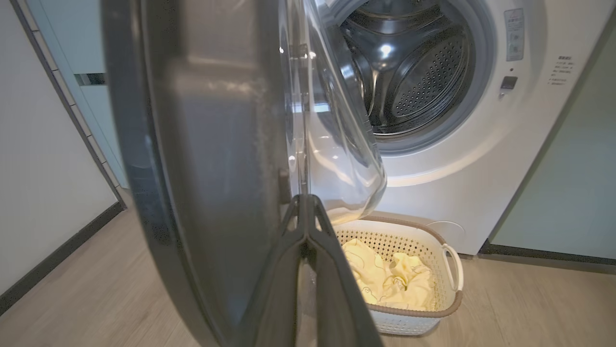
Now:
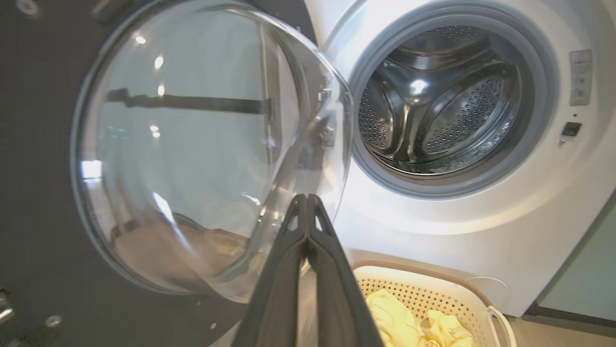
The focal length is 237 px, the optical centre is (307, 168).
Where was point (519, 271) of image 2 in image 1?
[471, 213]
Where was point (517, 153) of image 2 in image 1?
[463, 108]
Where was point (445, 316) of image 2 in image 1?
[409, 257]
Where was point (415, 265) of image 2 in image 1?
[383, 215]
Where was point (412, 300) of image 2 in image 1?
[381, 246]
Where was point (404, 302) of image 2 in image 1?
[374, 249]
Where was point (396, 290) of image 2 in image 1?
[367, 238]
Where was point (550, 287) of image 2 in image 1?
[499, 226]
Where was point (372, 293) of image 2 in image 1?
[346, 242]
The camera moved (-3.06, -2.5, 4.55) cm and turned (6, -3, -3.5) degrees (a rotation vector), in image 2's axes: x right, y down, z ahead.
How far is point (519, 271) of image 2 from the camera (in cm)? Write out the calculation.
In image 1: (471, 213)
Lens distortion: too large to triangulate
Depth by eye ≈ 47.1 cm
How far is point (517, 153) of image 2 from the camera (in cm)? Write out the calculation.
In image 1: (463, 108)
Lens distortion: too large to triangulate
Depth by eye ≈ 38.7 cm
